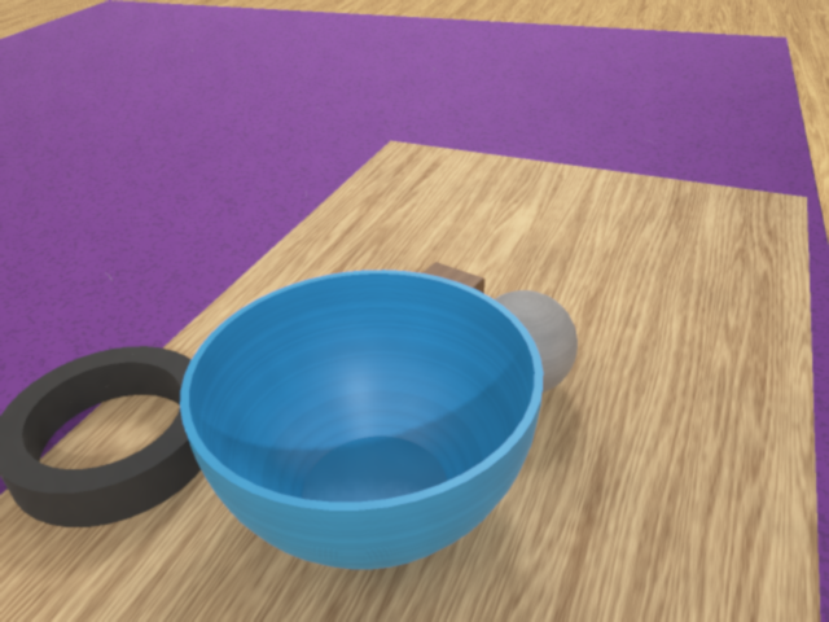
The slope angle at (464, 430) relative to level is 50°.
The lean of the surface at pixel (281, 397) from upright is 31°.
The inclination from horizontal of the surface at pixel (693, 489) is 0°.
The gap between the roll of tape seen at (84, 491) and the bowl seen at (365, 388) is 26mm.
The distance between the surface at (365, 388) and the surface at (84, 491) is 138mm.
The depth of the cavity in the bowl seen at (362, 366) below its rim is 76mm.
